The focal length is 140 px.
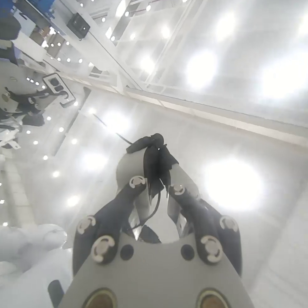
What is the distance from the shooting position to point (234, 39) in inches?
141.02

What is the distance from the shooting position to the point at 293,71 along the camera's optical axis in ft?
9.75

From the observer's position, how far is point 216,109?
12.051 feet

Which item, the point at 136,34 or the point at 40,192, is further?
the point at 40,192

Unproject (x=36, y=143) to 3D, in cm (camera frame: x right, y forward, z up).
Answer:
(-510.5, 640.3, 48.5)

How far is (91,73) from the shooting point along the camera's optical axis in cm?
604.4

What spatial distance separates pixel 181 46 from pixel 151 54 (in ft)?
3.89

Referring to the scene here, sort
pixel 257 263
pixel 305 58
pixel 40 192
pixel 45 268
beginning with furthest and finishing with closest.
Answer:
pixel 40 192 > pixel 257 263 > pixel 305 58 > pixel 45 268

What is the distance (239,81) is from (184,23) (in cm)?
272.5

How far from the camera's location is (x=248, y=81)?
3.40 metres

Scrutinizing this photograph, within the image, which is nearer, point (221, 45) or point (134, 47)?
point (221, 45)

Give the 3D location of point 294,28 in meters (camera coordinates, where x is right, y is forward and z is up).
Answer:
(3.151, 2.943, 2.804)

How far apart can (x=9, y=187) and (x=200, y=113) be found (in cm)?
760.7

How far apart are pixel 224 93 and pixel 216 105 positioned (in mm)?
370

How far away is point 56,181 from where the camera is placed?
19.303 feet

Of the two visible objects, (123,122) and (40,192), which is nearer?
(123,122)

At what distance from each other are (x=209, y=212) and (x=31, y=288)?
0.50m

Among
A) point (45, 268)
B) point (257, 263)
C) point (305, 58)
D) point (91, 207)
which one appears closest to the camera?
point (45, 268)

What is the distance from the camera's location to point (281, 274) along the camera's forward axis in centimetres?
350.6

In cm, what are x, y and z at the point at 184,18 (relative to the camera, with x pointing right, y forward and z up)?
(99.4, 434.9, 429.0)

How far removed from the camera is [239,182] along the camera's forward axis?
405.2 cm

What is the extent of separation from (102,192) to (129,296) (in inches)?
209.98

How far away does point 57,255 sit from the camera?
43.6cm
